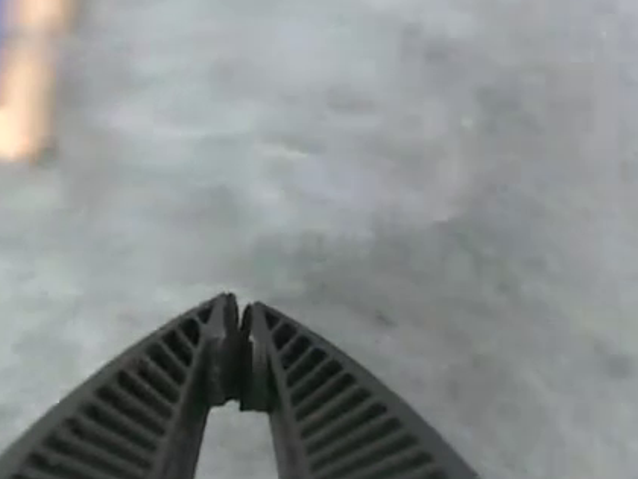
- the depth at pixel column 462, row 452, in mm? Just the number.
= 175
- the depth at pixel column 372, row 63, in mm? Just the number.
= 185
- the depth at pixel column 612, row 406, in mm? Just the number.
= 185
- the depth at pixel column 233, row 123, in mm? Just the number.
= 176
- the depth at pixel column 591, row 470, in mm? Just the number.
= 181
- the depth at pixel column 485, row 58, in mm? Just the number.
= 191
